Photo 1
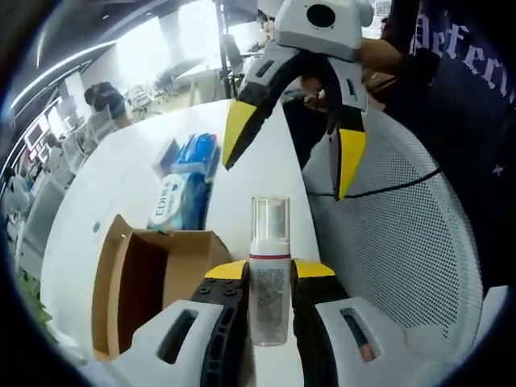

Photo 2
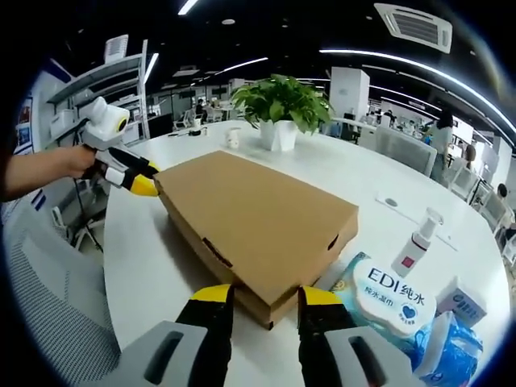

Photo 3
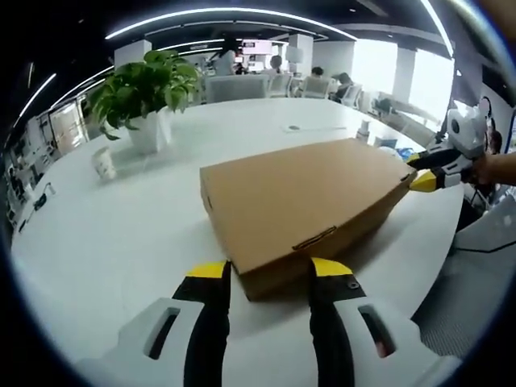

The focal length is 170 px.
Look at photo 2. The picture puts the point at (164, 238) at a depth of 25.3 cm.
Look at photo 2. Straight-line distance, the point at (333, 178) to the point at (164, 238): 44.3 cm.
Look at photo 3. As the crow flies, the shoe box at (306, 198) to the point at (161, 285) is 21.0 cm.
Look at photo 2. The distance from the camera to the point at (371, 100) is 452.5 cm.
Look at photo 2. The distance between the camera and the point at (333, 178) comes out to 45.7 cm.
